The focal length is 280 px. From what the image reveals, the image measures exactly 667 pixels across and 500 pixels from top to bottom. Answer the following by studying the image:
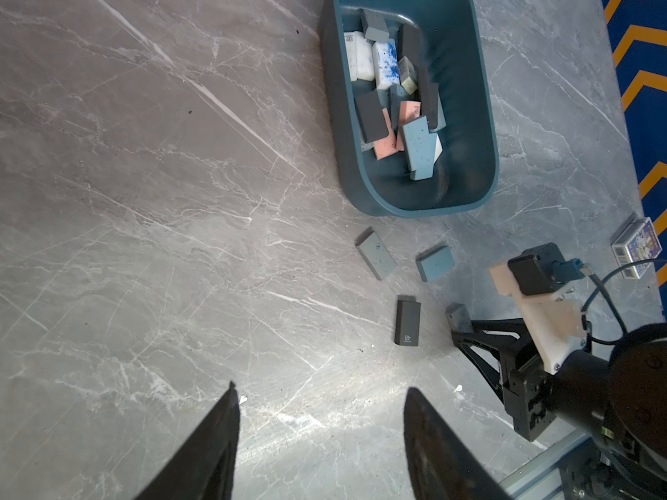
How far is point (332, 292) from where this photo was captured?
0.288 m

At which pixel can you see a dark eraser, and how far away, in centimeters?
(407, 323), 30.7 centimeters

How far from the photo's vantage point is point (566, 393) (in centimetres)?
23.4

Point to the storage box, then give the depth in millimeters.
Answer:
(470,95), 306 millimeters

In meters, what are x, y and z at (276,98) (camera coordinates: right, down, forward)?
(-0.058, -0.142, 0.276)

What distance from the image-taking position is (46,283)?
0.664 feet

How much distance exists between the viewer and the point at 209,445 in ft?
0.231

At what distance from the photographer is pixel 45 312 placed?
0.660 ft

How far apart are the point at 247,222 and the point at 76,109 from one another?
0.154m

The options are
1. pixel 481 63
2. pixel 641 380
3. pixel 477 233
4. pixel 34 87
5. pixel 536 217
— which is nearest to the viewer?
pixel 641 380

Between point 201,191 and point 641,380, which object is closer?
point 641,380

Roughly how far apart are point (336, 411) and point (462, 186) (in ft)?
0.864

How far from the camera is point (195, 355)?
0.238 metres

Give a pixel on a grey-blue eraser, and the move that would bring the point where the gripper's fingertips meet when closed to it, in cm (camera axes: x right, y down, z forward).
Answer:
[375,254], offset (4.6, -4.5, 20.1)

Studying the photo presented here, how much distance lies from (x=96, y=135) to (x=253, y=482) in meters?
0.307

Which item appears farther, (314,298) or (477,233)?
(477,233)

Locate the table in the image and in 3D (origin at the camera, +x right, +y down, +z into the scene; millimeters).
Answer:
[106,225], at (-182, -18, 218)

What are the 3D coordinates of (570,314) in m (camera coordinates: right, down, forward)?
(0.190, 0.048, 0.232)

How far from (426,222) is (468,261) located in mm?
77

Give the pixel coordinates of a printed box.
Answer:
(636, 253)

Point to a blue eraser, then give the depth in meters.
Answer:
(435, 263), 0.327 meters

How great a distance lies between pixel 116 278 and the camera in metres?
0.219

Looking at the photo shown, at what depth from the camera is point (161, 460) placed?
0.737 feet
